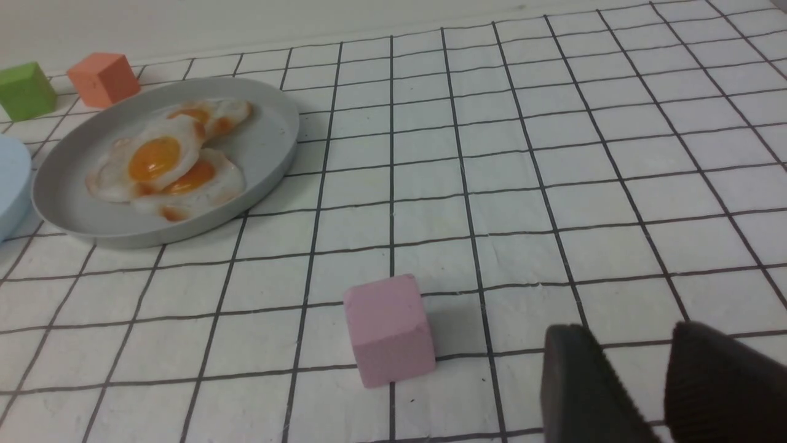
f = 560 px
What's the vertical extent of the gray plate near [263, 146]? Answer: I'd say 0.018 metres.
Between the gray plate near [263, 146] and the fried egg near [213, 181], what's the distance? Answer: I get 0.050 metres.
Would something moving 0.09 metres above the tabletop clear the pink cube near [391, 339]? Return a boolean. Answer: True
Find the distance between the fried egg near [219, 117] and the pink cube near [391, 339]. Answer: Best guess: 0.271 metres.
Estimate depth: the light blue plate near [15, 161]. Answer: Estimated at 0.425 metres.
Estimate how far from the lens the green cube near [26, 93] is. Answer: It's 0.483 metres away.
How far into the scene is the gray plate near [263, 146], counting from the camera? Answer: 0.416 metres, roughly.
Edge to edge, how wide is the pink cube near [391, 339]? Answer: About 0.035 metres across.
